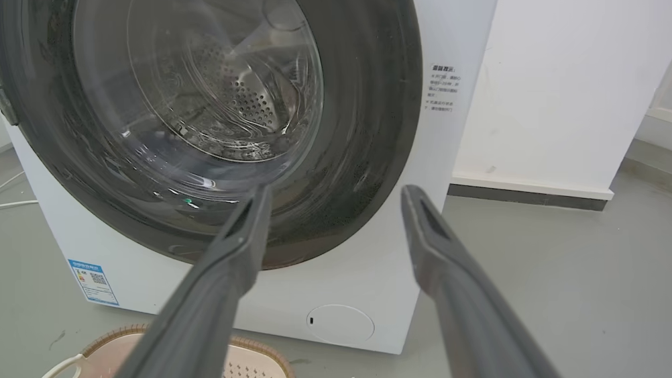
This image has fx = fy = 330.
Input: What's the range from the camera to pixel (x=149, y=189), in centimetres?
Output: roughly 45.7cm
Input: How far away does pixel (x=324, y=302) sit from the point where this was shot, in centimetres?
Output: roughly 54.8cm
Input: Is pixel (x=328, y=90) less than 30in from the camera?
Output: yep
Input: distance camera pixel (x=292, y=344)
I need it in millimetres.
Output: roughly 634mm
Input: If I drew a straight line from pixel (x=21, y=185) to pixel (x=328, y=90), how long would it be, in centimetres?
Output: roughly 123.8cm
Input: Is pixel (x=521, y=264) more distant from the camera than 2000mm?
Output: nope
